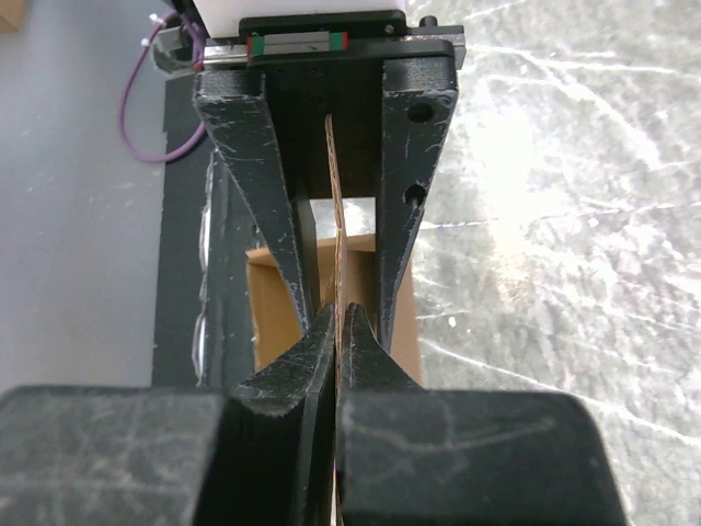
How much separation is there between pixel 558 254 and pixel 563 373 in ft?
0.312

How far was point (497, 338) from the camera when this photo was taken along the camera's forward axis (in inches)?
13.83

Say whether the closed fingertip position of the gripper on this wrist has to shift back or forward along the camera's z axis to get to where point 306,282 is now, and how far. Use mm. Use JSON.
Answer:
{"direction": "forward", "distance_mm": 26}

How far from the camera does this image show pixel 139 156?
0.467 metres

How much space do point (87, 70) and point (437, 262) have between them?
481 mm

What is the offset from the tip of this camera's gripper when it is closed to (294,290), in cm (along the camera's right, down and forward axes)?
(-2.1, -0.6, 2.6)

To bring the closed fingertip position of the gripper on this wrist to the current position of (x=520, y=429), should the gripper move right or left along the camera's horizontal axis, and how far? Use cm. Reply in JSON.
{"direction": "right", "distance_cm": 1.7}

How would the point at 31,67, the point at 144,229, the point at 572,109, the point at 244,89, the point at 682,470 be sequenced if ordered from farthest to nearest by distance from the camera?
the point at 31,67
the point at 144,229
the point at 572,109
the point at 682,470
the point at 244,89

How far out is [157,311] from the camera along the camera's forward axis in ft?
1.382

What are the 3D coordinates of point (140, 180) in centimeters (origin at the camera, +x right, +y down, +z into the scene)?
(-23.5, -8.7, 46.1)

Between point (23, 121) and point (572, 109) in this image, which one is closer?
point (572, 109)

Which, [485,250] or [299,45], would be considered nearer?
[299,45]

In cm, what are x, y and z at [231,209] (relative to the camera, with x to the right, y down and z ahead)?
(-12.7, -5.1, 43.1)

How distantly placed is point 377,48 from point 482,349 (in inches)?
11.11

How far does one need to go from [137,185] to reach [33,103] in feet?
0.680

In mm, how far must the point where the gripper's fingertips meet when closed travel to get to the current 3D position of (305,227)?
43

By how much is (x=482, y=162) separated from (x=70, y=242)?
43.7 centimetres

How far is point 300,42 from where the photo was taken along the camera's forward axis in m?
0.124

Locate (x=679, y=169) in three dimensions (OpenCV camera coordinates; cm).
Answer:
(26.3, -7.5, 34.9)

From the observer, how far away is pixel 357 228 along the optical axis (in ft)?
1.304

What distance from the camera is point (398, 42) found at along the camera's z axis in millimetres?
124

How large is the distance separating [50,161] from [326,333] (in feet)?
1.761

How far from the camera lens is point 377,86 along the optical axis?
0.436ft

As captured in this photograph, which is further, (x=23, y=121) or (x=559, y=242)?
(x=23, y=121)

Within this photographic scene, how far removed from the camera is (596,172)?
0.363 metres

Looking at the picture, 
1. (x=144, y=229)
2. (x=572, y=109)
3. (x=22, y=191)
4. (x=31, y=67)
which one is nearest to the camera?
(x=572, y=109)

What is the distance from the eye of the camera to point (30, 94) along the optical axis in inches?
20.82
